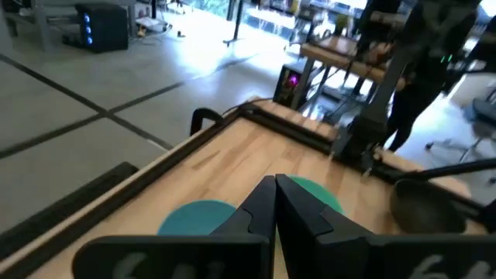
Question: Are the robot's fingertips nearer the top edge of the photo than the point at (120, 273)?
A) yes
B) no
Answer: A

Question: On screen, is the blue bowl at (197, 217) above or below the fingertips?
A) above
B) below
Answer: B

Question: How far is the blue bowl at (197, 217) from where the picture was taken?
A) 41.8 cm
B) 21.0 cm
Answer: A

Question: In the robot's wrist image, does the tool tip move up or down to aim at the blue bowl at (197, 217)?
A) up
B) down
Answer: B

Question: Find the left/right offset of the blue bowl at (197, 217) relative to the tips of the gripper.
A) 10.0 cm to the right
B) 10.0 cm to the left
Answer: B

